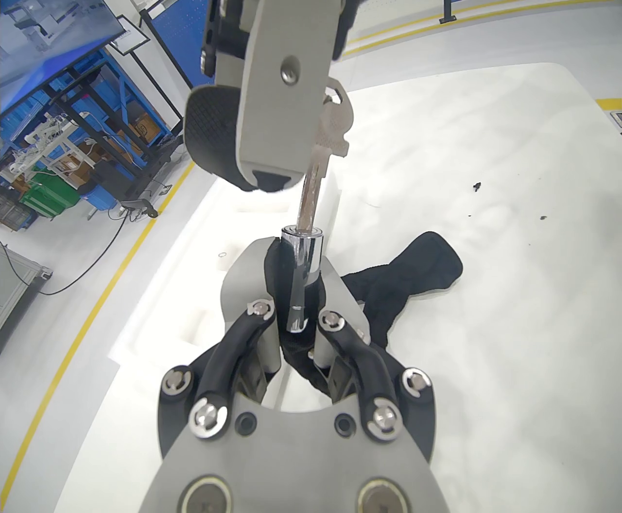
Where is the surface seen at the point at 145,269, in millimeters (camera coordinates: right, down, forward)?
(-1010, 57, 1511)

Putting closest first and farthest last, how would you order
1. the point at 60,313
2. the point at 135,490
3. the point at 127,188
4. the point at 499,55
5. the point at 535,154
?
1. the point at 135,490
2. the point at 535,154
3. the point at 499,55
4. the point at 60,313
5. the point at 127,188

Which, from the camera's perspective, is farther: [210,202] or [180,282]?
[210,202]

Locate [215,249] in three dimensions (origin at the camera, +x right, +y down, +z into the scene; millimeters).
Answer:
(-112, -15, 316)

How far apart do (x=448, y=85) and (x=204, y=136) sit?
0.522 m

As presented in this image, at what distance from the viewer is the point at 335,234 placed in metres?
0.303

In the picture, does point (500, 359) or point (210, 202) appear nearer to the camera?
point (500, 359)

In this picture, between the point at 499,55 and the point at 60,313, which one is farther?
the point at 60,313

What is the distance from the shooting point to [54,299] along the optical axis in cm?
183.2

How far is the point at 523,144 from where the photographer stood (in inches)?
10.83

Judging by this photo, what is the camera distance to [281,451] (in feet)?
0.176

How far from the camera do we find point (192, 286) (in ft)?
0.954

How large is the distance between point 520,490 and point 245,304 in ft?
0.708

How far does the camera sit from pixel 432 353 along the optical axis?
193mm

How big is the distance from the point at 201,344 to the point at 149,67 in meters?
3.588

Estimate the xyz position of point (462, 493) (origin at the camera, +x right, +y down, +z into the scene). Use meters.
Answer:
(0.111, 0.156, 0.139)

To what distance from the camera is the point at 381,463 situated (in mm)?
52

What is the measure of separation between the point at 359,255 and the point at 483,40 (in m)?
2.474

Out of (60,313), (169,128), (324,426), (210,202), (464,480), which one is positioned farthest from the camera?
(169,128)

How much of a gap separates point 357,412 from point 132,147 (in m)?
3.091

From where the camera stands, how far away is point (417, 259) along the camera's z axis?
233mm

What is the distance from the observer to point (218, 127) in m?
0.082

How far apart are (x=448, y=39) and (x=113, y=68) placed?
3.101m
